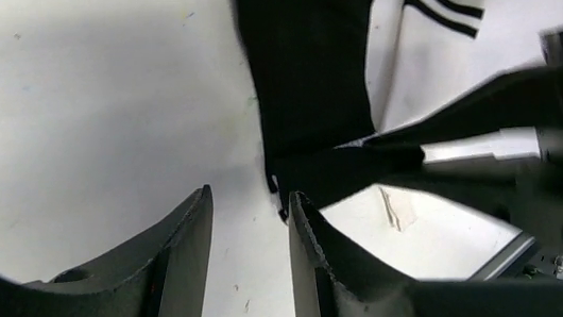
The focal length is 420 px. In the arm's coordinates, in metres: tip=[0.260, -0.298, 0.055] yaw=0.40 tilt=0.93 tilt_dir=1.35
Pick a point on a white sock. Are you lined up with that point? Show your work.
White sock: at (439, 21)
Where the gripper would land, going straight down: (191, 175)
Error right in the image ≈ 0.177 m
Error up in the image ≈ 0.080 m
Image right, in the arm's axes = (cos(yaw), sin(yaw)) = (cos(0.40), sin(0.40)) = (0.921, 0.389)
Image up, in the arm's axes = (-sin(yaw), cos(yaw)) = (-0.389, 0.921)
Move = error right × image right + error up × image up = 0.177 × (0.921, 0.389) + 0.080 × (-0.389, 0.921) = (0.132, 0.143) m
Target = tip + move = (0.260, -0.298) + (0.132, 0.143) = (0.392, -0.155) m
Length of the move = √(0.132² + 0.143²) = 0.195 m
Lined up (within 0.02 m)? 0.195 ≥ 0.02, so no
